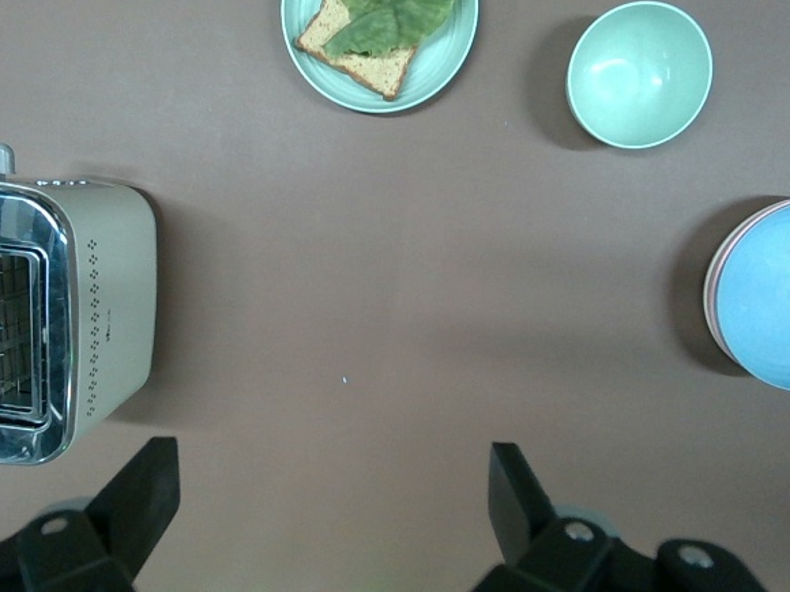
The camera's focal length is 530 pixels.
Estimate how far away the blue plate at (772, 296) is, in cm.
56.1
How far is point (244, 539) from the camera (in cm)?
66.5
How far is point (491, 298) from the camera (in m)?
0.594
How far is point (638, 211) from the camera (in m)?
0.569
